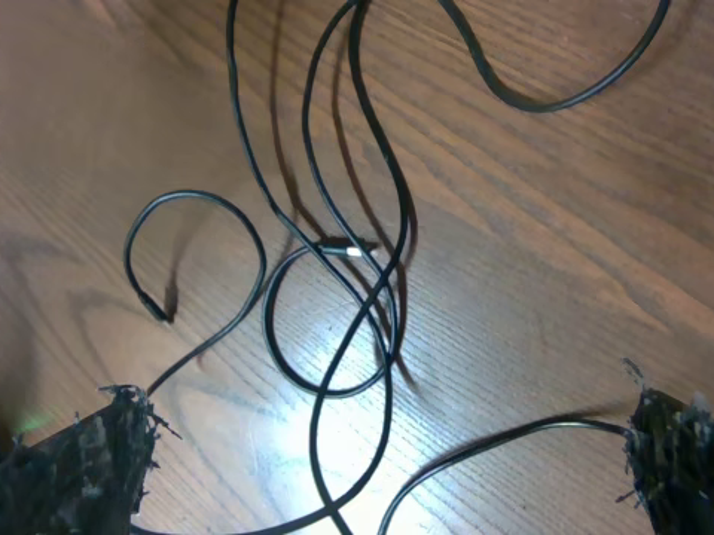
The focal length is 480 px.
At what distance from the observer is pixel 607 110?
0.854ft

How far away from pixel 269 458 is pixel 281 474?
14mm

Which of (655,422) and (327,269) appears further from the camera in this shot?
(327,269)

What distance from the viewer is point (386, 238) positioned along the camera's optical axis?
1.015 ft

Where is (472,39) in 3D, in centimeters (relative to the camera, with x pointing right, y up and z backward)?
(6.9, 13.6, -28.3)

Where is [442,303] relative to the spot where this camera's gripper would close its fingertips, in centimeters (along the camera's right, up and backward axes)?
(4.9, 1.2, -20.2)

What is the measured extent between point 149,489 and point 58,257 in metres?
0.21

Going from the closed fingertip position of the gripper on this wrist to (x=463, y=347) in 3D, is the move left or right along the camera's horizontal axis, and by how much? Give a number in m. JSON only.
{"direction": "right", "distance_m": 0.061}

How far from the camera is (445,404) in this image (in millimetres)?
297

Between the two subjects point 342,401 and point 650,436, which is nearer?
point 650,436

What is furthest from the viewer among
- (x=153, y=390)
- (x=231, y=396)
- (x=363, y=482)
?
(x=153, y=390)

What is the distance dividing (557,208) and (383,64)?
142 millimetres

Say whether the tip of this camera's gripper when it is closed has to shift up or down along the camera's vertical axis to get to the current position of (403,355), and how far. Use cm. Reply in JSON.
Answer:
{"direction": "down", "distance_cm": 2.2}

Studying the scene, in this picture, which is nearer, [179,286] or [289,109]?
[289,109]

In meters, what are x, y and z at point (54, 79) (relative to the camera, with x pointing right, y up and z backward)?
(-0.255, 0.159, -0.415)

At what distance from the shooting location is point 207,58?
14.05 inches

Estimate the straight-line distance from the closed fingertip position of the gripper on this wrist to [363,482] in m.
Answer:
0.25

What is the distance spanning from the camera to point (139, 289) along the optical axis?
35.0 centimetres

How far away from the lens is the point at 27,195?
429mm

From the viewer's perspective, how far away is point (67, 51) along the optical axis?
0.41m

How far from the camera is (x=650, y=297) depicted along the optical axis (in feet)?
0.83

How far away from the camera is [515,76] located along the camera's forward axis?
0.28 m

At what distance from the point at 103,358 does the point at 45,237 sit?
12.0cm

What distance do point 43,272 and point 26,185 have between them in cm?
7.9

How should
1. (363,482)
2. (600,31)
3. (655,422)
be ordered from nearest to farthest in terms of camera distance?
1. (655,422)
2. (600,31)
3. (363,482)

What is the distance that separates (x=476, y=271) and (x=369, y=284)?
2.73 inches

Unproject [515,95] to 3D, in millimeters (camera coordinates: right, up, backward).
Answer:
(93, 101, -277)
